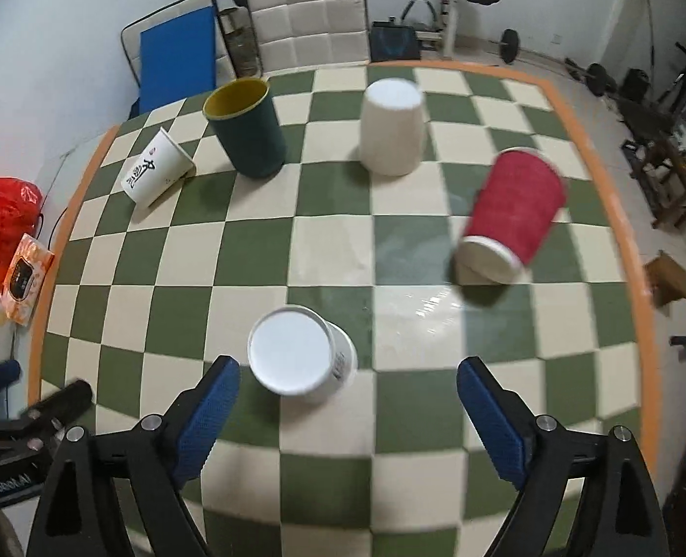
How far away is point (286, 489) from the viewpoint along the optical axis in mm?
217

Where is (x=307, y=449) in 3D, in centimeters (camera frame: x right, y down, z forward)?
(-3.1, 14.9, 23.0)

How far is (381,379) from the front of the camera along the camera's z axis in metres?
0.249

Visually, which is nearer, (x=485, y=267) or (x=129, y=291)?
(x=485, y=267)

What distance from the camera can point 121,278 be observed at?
0.298 metres

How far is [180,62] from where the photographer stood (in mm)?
622

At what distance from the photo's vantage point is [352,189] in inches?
12.43

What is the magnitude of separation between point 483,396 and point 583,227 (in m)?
0.341

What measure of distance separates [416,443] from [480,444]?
0.061m

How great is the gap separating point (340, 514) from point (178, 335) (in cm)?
23.4

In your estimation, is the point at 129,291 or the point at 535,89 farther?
the point at 535,89

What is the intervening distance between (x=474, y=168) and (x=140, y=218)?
43.1 cm

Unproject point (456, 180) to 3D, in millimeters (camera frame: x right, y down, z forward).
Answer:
(130, -113, 314)

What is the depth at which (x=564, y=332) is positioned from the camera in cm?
24.7

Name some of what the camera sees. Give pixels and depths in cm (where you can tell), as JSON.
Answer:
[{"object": "white paper cup", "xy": [298, 359]}, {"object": "dark green cup", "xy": [249, 128], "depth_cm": 24.6}, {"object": "printed white cup", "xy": [154, 173], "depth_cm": 28.3}, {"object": "plain white cup", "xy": [391, 128], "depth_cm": 25.3}, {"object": "red ribbed cup", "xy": [514, 212], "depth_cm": 22.1}]

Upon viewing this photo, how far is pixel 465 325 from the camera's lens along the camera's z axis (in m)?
0.259

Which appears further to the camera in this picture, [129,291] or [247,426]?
[129,291]

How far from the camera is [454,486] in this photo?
0.685ft
